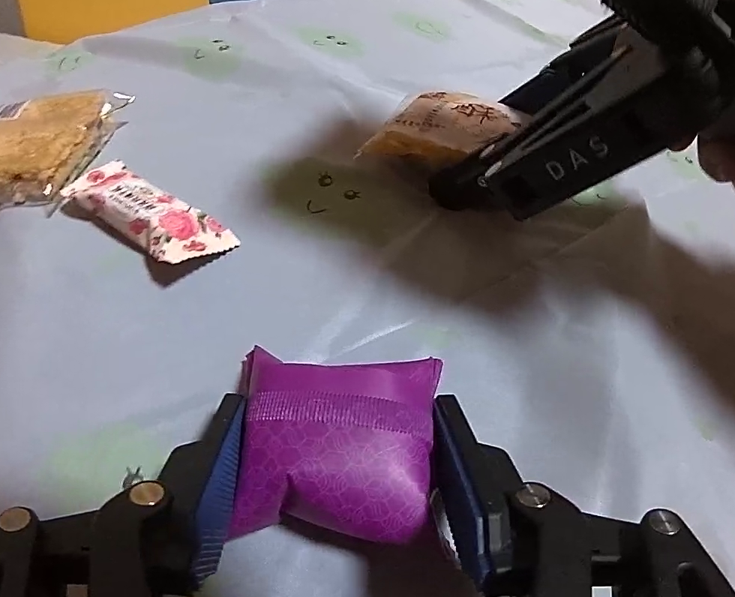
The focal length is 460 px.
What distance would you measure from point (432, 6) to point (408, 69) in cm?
17.3

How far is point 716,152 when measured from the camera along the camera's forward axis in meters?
0.123

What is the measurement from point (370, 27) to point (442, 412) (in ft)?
1.124

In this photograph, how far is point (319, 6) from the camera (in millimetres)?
367

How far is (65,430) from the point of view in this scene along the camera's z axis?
119mm

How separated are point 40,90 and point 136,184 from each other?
0.199m

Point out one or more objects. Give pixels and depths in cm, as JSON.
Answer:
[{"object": "rose-print bar", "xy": [151, 218], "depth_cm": 15.6}, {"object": "purple packet", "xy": [338, 462], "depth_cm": 9.6}, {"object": "cracker pack", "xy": [31, 151], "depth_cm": 17.5}]

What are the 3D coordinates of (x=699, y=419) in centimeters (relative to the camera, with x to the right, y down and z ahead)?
(12.7, 4.7, 13.7)

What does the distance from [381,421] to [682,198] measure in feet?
0.777

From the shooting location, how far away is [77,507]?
10.5cm

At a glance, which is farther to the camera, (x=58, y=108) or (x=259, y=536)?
(x=58, y=108)

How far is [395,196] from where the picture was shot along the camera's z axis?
19.8 cm

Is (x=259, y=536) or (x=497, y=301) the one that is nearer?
(x=259, y=536)

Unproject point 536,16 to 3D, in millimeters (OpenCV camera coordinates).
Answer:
(190, -303, 409)

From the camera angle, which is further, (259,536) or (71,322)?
(71,322)

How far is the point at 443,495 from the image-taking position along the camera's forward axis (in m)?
0.098

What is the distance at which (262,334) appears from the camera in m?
0.149

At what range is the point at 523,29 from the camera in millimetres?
374
